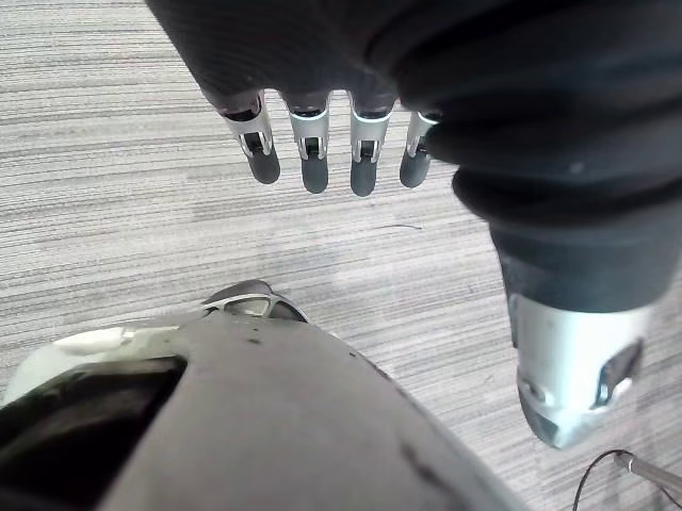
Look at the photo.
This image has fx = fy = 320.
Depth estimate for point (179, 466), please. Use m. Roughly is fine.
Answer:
Approx. 0.09 meters
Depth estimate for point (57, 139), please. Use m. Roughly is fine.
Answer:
Approx. 0.46 meters
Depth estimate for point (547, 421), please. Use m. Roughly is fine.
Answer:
Approx. 0.10 meters
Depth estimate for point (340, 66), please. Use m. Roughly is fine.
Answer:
Approx. 0.08 meters
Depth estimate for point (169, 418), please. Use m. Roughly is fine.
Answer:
Approx. 0.11 meters
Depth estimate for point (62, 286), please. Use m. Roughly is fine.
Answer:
Approx. 0.46 meters
